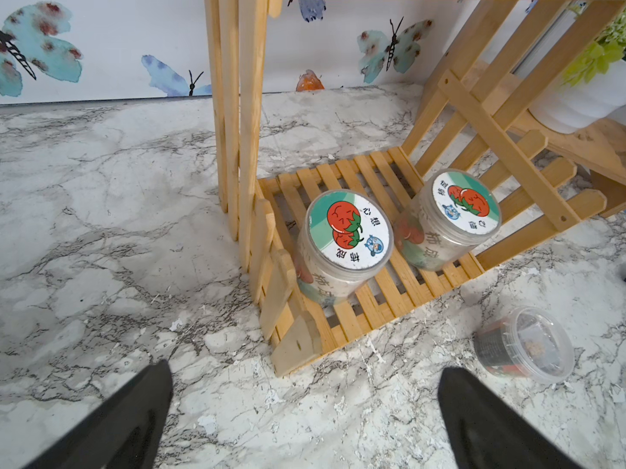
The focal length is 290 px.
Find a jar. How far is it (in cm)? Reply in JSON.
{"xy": [451, 219], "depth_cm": 28.6}
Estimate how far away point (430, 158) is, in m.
0.410
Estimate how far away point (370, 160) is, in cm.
43.5
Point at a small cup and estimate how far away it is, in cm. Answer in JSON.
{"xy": [522, 346], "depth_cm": 29.4}
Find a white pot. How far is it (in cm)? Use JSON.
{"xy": [568, 108], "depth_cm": 42.7}
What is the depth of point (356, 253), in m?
0.247
